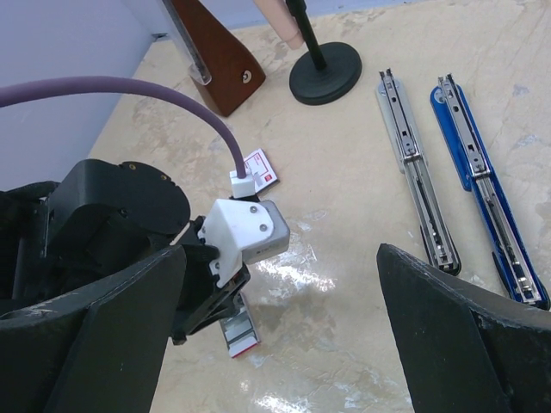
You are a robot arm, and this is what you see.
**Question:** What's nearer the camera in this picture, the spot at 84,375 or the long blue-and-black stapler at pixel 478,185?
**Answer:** the spot at 84,375

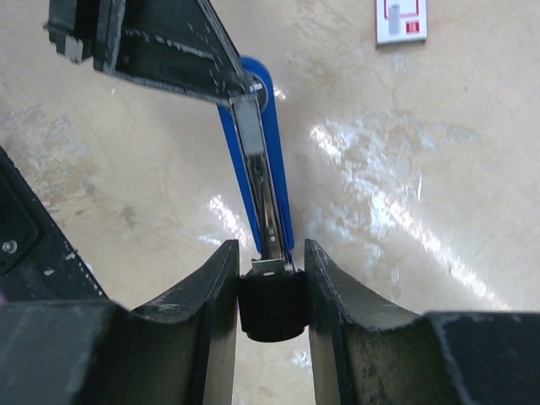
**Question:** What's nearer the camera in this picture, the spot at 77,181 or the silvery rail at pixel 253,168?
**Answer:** the silvery rail at pixel 253,168

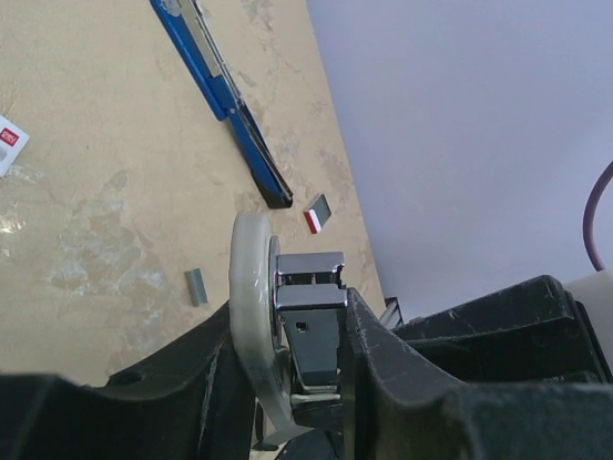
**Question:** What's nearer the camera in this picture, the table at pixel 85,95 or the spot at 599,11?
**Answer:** the table at pixel 85,95

